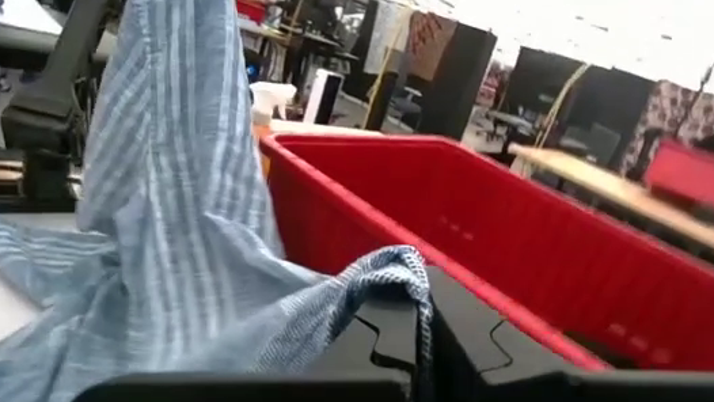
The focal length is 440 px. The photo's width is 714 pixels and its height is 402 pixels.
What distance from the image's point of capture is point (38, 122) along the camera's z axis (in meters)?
0.595

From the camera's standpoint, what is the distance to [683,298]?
574mm

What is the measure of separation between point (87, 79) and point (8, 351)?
0.431 m

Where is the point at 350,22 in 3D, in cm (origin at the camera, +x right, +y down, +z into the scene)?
(-5.2, -162.1, 402.6)

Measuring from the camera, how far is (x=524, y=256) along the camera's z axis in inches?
28.58

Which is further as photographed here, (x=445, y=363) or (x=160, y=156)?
(x=160, y=156)

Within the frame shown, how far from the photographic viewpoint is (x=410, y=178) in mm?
826

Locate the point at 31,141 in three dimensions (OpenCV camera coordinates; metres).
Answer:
(-0.438, -0.080, 0.603)

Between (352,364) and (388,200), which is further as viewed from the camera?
(388,200)

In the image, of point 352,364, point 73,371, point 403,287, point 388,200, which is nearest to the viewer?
point 352,364

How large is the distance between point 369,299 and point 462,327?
1.9cm

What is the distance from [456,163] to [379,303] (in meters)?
0.749

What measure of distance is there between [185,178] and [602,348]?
1.988ft

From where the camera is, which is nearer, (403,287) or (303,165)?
(403,287)

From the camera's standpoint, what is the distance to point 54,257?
0.503m

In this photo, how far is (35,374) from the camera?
0.360m

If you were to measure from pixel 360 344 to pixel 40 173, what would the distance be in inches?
28.51

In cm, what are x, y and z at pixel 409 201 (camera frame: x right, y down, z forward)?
(10.1, 0.1, 84.7)

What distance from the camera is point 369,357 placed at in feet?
0.202

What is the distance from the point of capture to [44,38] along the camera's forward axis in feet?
2.854

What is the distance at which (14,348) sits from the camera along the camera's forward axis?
38.1cm

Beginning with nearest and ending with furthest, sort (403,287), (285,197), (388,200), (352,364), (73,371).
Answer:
1. (352,364)
2. (403,287)
3. (73,371)
4. (285,197)
5. (388,200)

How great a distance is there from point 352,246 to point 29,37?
2.679 feet
